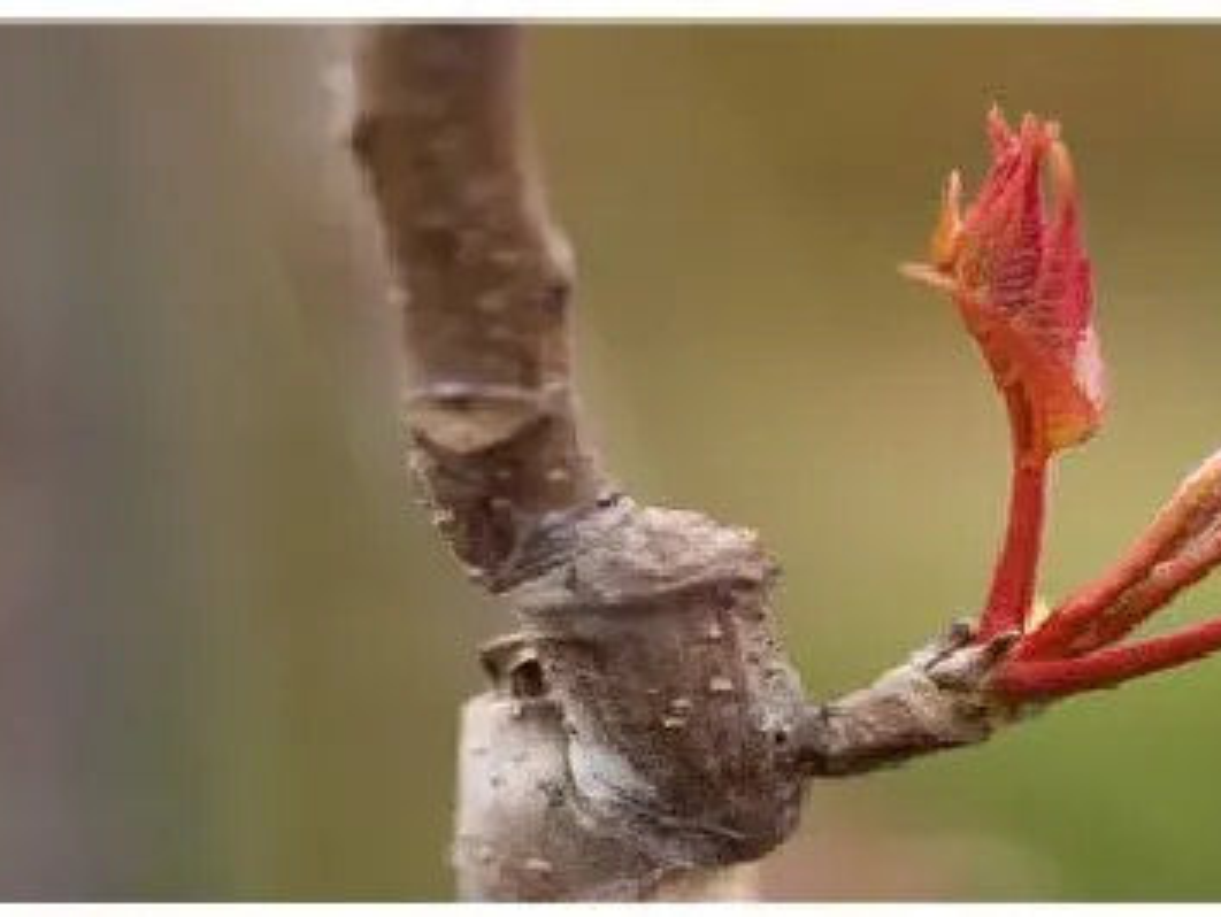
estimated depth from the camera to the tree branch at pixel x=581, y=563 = 208 millimeters
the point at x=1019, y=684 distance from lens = 212 millimeters
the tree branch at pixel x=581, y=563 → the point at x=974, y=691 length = 23 millimeters
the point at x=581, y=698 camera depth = 217 millimeters
